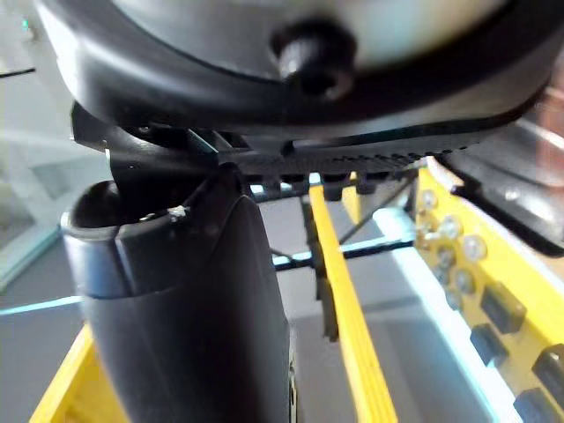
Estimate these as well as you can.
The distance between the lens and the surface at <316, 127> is 2.5 inches.
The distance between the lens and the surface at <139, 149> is 2.9 inches.
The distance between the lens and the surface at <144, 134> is 2.9 inches.
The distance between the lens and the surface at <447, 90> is 2.3 inches.
